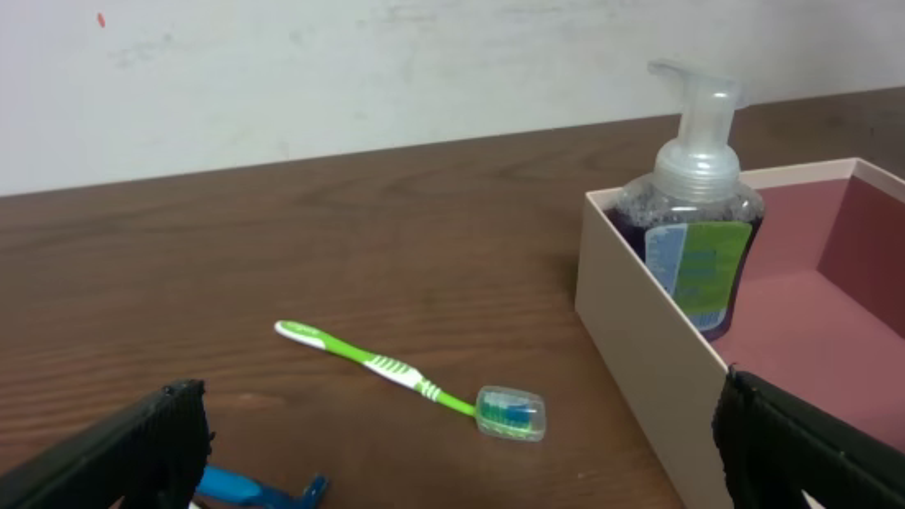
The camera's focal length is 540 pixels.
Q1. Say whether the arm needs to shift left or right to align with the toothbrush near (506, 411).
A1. right

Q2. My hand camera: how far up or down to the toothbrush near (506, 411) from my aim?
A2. 14.2 cm down

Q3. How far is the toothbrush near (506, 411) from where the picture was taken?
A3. about 27.8 cm

